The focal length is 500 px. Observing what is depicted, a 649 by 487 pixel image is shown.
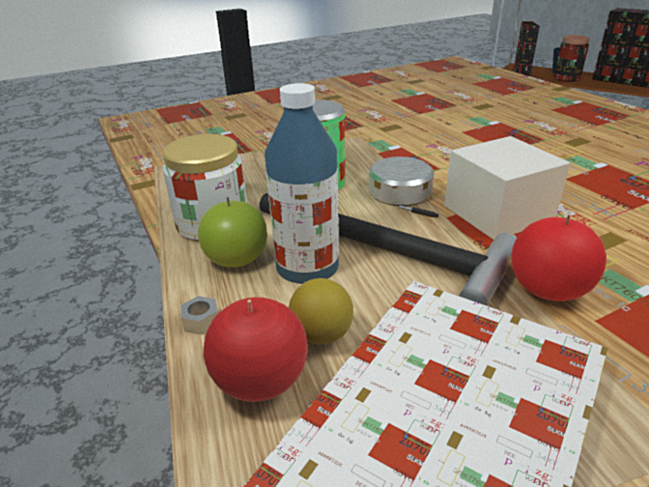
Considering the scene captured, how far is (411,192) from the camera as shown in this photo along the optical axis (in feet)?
2.05

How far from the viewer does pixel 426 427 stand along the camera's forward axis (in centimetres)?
34.3

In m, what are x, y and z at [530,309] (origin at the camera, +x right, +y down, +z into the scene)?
(0.193, 0.062, 0.468)

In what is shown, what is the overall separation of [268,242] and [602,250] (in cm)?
33.9

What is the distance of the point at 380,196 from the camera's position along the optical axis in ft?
2.10

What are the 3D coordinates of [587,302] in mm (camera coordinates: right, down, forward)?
(249, 56, 474)

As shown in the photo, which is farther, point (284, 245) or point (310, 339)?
point (284, 245)

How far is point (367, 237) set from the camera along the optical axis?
55.1 cm

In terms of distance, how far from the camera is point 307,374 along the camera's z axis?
0.41 meters

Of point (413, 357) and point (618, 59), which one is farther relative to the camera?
point (618, 59)

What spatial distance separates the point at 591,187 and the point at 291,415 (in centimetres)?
52.2

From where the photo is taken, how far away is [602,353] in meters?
0.40

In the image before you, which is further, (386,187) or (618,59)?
(618,59)

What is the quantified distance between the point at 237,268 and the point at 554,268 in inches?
12.27

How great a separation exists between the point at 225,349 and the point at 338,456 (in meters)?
0.10

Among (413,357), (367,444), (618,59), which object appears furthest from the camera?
(618,59)

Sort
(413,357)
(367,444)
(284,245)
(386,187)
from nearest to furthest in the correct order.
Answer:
(367,444)
(413,357)
(284,245)
(386,187)

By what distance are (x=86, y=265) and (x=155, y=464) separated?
0.92m

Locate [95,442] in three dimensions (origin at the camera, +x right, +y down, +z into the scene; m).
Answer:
(-0.540, 0.466, 1.166)

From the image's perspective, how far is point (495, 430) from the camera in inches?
13.38

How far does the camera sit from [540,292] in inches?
17.95

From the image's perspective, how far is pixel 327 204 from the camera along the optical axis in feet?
1.54

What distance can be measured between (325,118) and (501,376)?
369 mm
